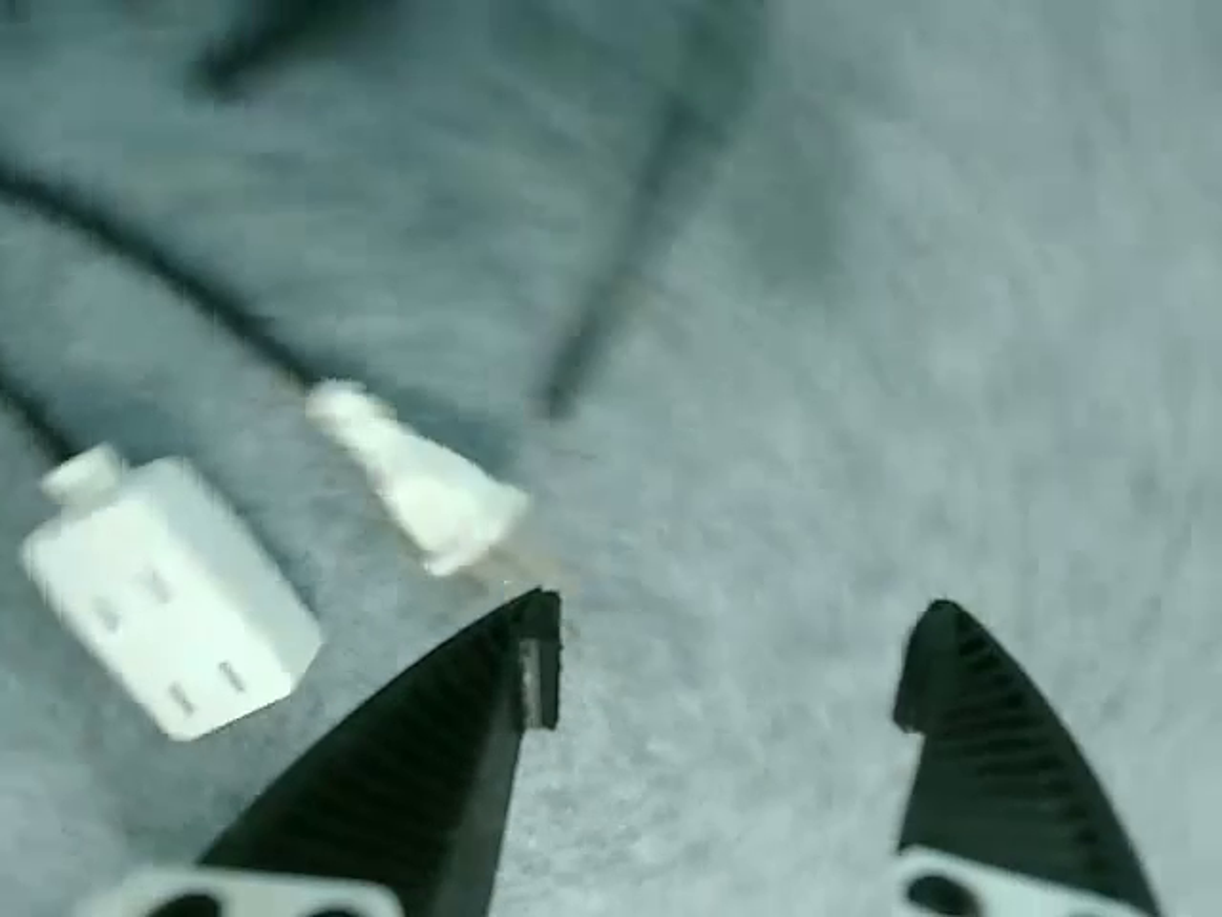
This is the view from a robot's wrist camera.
Reading the image from left to right, which do you come to first, the white outlet block located at (168, 598) or the loose white two-prong plug?
a) the white outlet block
b) the loose white two-prong plug
a
To swap the places of the white outlet block located at (168, 598) and the loose white two-prong plug, which way in the image must the white outlet block located at (168, 598) move, left or right?
a) right
b) left
a
